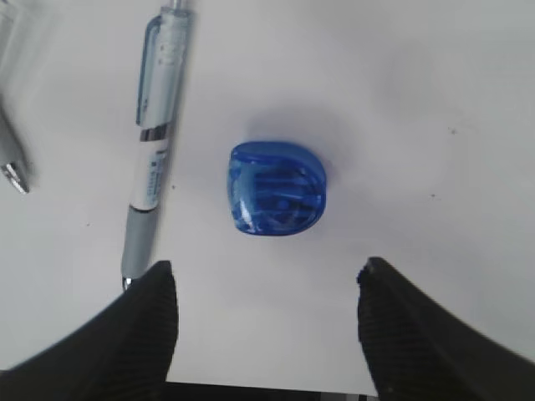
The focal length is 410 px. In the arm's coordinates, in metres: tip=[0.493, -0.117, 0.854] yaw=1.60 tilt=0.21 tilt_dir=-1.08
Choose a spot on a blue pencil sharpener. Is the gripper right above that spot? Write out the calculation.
Blue pencil sharpener: pixel (277, 180)
Going straight down, the gripper lands at: (285, 194)
Gap right in the image ≈ -0.003 m
Gap up in the image ≈ 0.006 m
Image right, in the arm's axes = (cos(yaw), sin(yaw)) = (cos(1.60), sin(1.60)) = (-0.029, 1.000)
Image up, in the arm's axes = (-sin(yaw), cos(yaw)) = (-1.000, -0.029)
Move = gap right × image right + gap up × image up = -0.003 × (-0.029, 1.000) + 0.006 × (-1.000, -0.029) = (-0.006, -0.003) m
New position = tip + move = (0.493, -0.117) + (-0.006, -0.003) = (0.487, -0.120) m
Distance to move = √((-0.006)² + (-0.003)²) = 0.007 m
Lined up (within 0.02 m)? 0.007 < 0.02, so yes
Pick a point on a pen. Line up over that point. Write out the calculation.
Pen: pixel (165, 35)
Going straight down, the gripper lands at: (285, 194)
Gap right in the image ≈ -0.047 m
Gap up in the image ≈ 0.054 m
Image right, in the arm's axes = (cos(yaw), sin(yaw)) = (cos(1.60), sin(1.60)) = (-0.029, 1.000)
Image up, in the arm's axes = (-sin(yaw), cos(yaw)) = (-1.000, -0.029)
Move = gap right × image right + gap up × image up = -0.047 × (-0.029, 1.000) + 0.054 × (-1.000, -0.029) = (-0.053, -0.049) m
New position = tip + move = (0.493, -0.117) + (-0.053, -0.049) = (0.440, -0.166) m
Distance to move = √((-0.053)² + (-0.049)²) = 0.072 m
Lined up before moving (within 0.02 m)? 0.072 ≥ 0.02, so no
